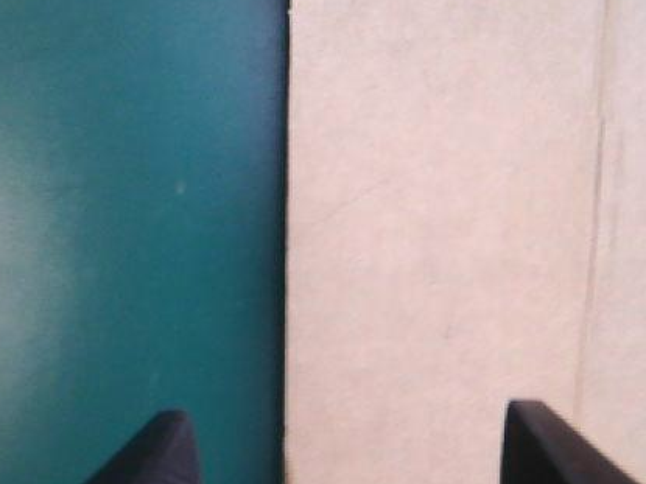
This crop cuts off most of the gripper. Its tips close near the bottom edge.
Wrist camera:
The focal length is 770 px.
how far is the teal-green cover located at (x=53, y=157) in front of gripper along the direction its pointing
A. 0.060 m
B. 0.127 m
B.
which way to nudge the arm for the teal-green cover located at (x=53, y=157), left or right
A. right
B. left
B.
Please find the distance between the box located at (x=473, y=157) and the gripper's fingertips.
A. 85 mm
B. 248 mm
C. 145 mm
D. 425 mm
C.
